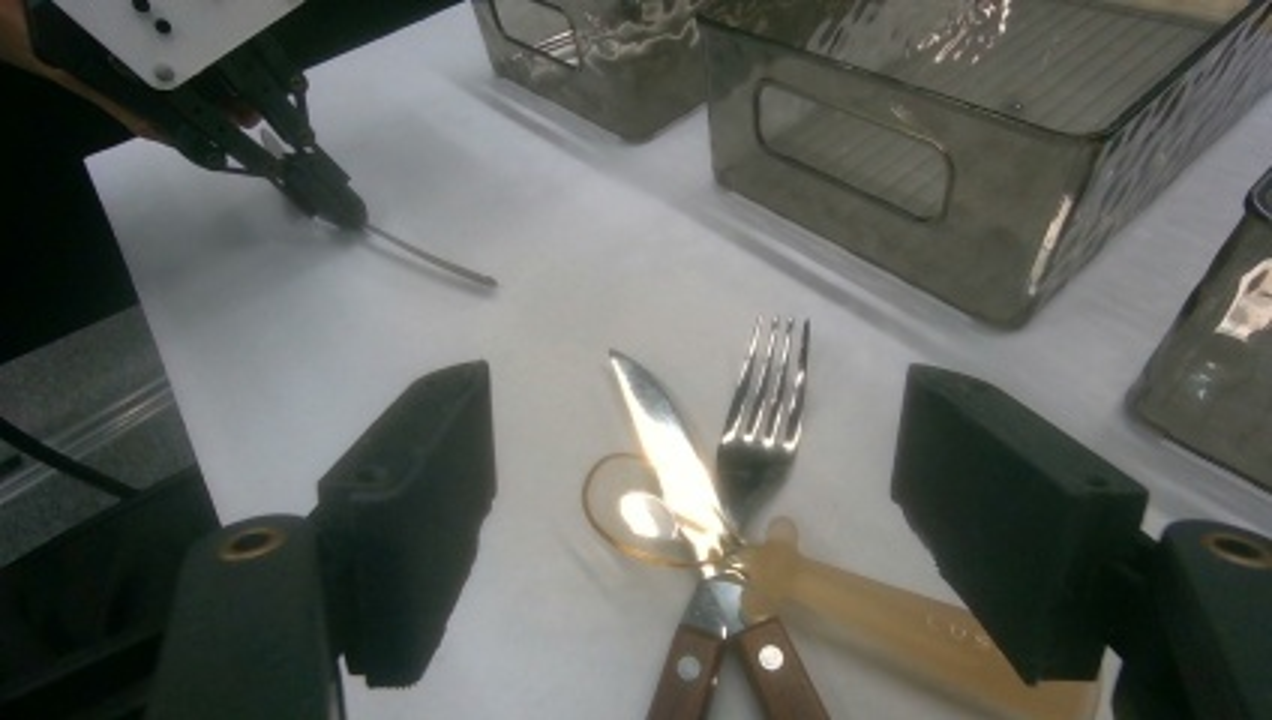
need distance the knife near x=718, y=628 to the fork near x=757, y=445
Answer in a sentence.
Going straight from the knife near x=718, y=628 to the fork near x=757, y=445 covers 2.4 in.
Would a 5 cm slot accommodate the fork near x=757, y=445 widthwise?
Yes.
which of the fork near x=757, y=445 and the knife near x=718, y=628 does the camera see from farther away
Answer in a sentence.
Between the knife near x=718, y=628 and the fork near x=757, y=445, the one that lies farther from the camera is the fork.
